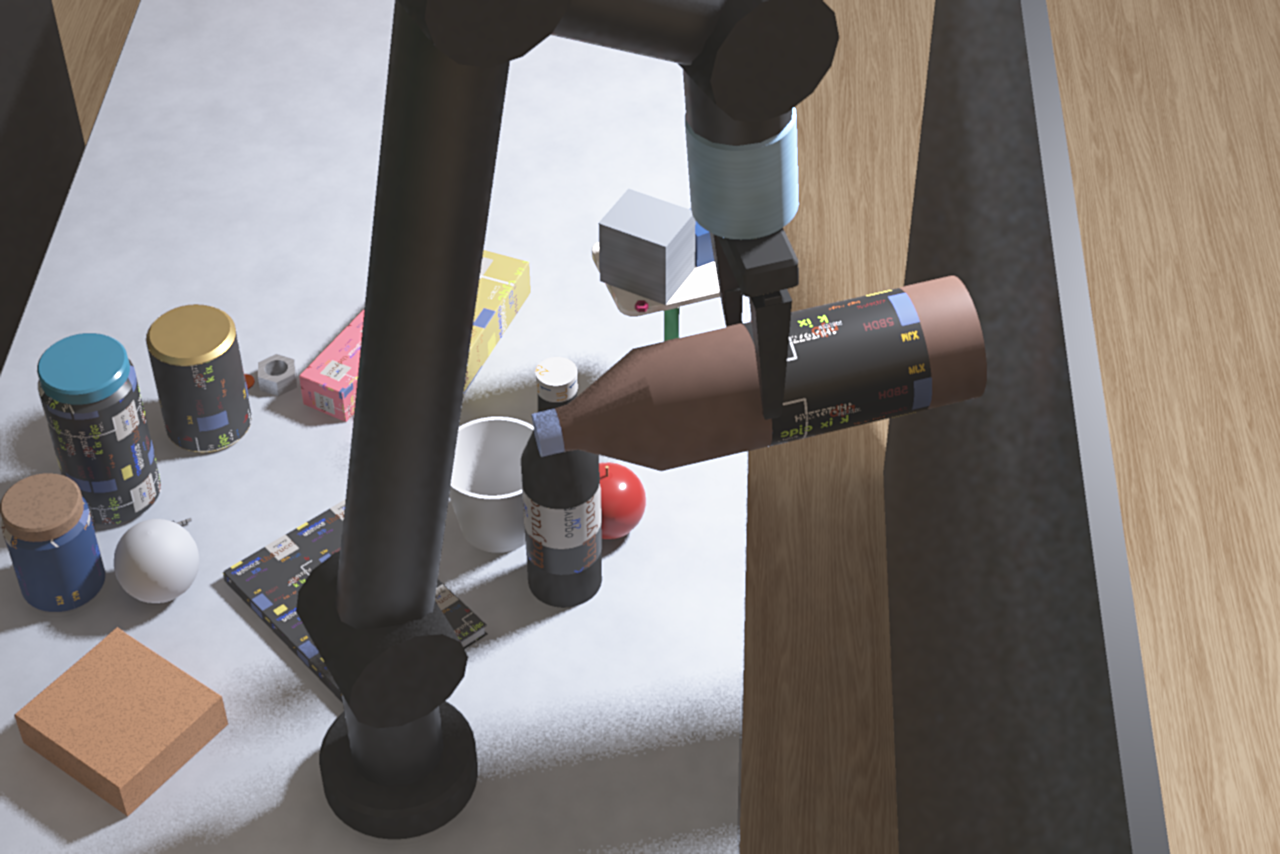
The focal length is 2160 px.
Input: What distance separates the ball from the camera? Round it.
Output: 1.7 m
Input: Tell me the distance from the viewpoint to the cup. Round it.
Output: 1.8 m
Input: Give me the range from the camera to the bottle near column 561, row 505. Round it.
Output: 1.6 m
